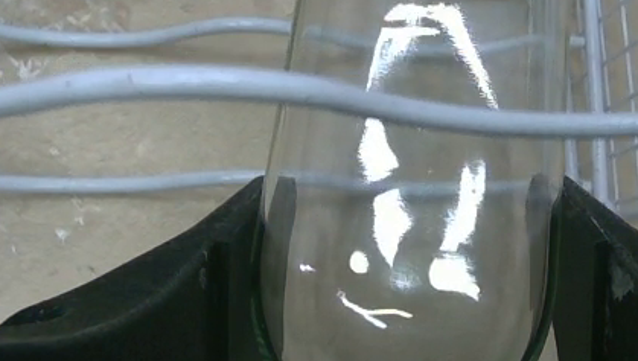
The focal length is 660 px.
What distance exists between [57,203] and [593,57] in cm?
15.5

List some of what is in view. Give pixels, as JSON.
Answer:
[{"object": "clear glass wine bottle", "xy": [416, 51]}]

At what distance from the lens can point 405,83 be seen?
0.129 m

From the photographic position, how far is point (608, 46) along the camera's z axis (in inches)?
7.76

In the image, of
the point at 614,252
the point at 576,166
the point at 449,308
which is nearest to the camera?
the point at 614,252

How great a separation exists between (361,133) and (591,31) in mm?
106

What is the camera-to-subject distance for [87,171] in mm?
188

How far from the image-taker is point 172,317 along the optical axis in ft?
0.269

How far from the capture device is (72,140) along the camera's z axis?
0.189 metres

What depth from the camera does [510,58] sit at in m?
0.128

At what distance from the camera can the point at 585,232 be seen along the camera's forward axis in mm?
103

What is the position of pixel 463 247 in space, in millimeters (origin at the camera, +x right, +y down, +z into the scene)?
(27, 12, 121)

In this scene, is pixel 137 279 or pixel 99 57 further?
pixel 99 57

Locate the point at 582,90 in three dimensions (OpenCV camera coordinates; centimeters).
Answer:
(8.0, -2.7, 19.1)

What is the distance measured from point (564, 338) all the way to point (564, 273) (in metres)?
0.012

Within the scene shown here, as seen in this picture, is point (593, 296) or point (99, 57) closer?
point (593, 296)

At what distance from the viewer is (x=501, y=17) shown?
129 millimetres
